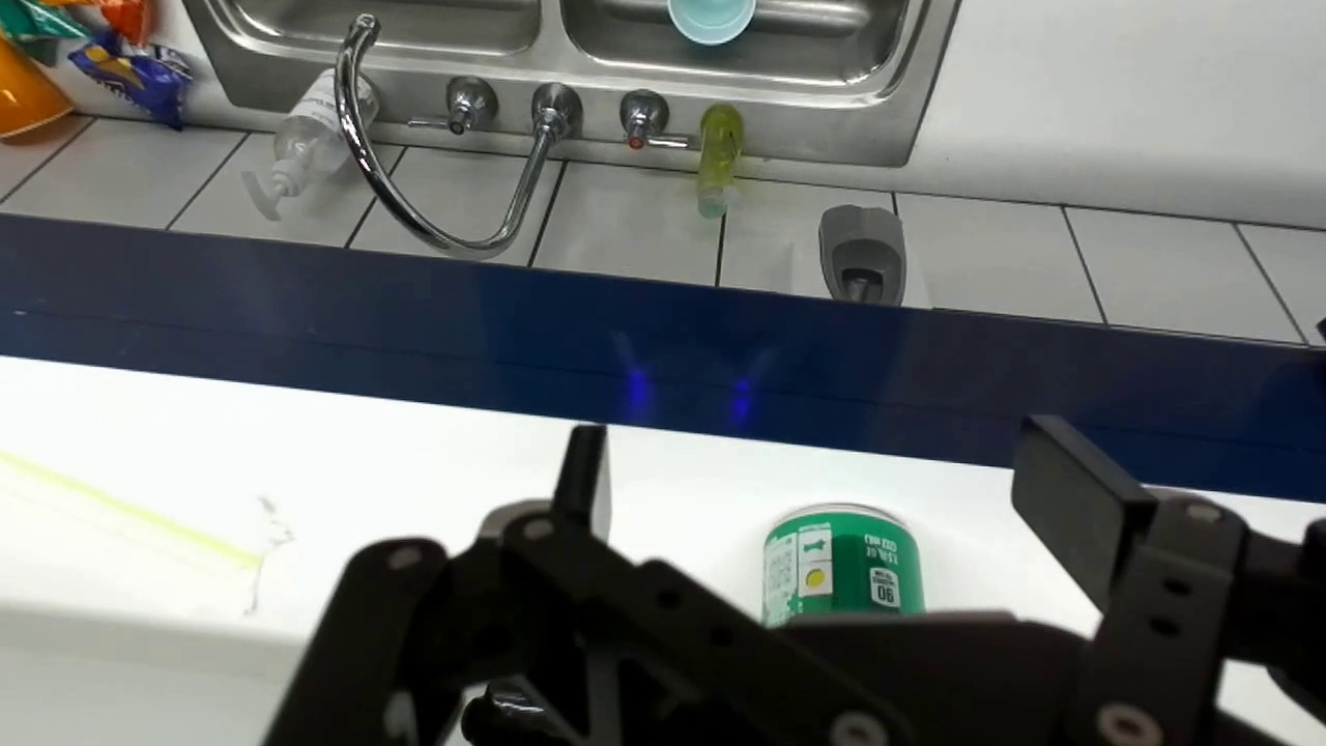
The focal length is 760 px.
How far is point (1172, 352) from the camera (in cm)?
28.5
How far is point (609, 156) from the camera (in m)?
0.942
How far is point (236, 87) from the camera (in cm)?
91.7
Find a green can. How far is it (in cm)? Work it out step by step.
Location: (840, 547)
Endpoints: (765, 568), (917, 553)
Span in pixels = √((917 − 765)² + (568 − 553)²) = 153 px
Real span ≈ 5.4 cm
Depth = focal length × real span / span in pixels = 760 × 5.4 / 153 = 26.8 cm
